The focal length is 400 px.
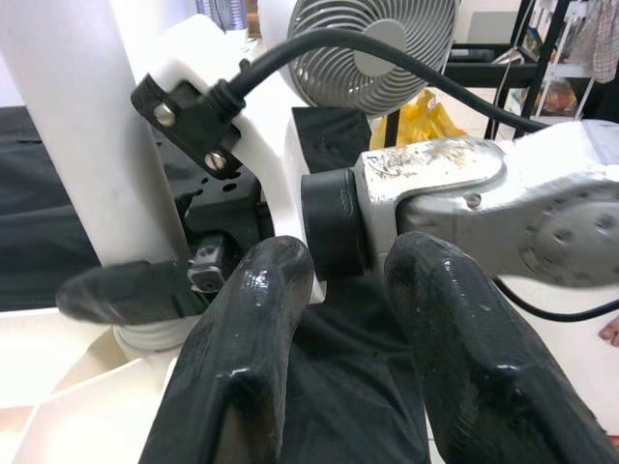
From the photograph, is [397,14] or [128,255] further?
[397,14]

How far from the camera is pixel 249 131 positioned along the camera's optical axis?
0.121 m

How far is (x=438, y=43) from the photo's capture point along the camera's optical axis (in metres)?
0.525

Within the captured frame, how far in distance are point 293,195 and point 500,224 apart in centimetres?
7.3

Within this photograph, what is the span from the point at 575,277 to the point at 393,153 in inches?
3.21

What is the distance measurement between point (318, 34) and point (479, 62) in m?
0.918

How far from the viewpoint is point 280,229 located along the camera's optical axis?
0.142 m

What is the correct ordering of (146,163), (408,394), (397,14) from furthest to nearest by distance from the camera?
(397,14) > (408,394) > (146,163)

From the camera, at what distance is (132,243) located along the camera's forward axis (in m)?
0.150

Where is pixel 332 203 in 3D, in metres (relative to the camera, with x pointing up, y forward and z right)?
(0.011, 0.147, 0.007)

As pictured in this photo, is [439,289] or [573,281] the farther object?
[573,281]

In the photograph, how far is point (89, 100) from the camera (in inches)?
4.95

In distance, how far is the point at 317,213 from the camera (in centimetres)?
14.6

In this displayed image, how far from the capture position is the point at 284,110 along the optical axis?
0.150 m

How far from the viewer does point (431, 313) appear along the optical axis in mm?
71

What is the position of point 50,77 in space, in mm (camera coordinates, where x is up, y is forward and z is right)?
(48, 120, -81)

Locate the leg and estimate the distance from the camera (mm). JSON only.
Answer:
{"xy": [77, 127], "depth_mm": 128}

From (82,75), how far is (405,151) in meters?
0.113
